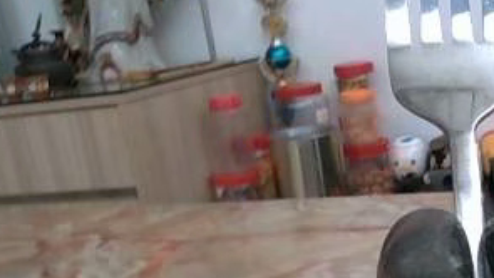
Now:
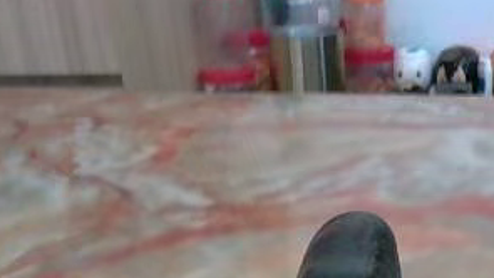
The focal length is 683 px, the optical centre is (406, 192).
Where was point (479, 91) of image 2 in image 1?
hidden
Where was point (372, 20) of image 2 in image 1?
[365, 117]
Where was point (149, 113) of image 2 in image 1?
[149, 227]
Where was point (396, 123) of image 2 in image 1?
[354, 226]
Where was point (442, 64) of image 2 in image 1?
[433, 152]
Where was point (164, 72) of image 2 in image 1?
[177, 181]
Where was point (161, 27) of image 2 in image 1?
[172, 142]
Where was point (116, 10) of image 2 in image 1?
[129, 133]
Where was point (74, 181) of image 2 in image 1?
out of view
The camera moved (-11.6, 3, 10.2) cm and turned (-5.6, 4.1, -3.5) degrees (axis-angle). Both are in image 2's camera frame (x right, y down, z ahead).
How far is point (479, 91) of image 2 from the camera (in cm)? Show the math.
Match in image 1: hidden, so can't triangulate
Estimated depth ~ 149.5 cm
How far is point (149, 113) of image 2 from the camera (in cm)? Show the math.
Match in image 1: (149, 227)
Lens distortion: small
With the camera's turn undone = (149, 227) rotated by (5.6, -4.1, 3.5) degrees = (92, 142)
Disparity in x = 92 - 149 = -57 px
Pixels from centre = 92 - 406 = -314 px
Depth = (focal length * move right - pixels from centre * move ahead) / disparity = (683 * (-11.6) - (-314) * 10.2) / (-57) = (-7922.8 - (-3202.8)) / (-57) = -4720 / (-57) = 82.8 cm
